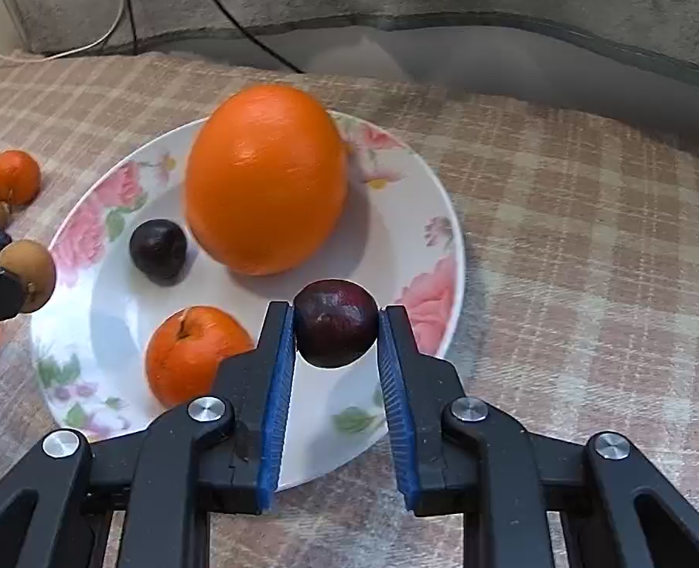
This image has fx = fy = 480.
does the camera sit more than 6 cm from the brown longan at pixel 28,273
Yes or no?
yes
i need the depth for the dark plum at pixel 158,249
Maybe 19.5 cm.
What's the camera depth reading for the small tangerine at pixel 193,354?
Maybe 14.7 cm.
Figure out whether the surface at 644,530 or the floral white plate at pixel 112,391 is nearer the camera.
It looks like the surface at 644,530 is nearer.
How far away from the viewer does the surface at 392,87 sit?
Roughly 27.3 cm.
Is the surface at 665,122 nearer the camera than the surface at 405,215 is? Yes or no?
no
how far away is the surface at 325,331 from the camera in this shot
It's roughly 11.7 cm from the lens.
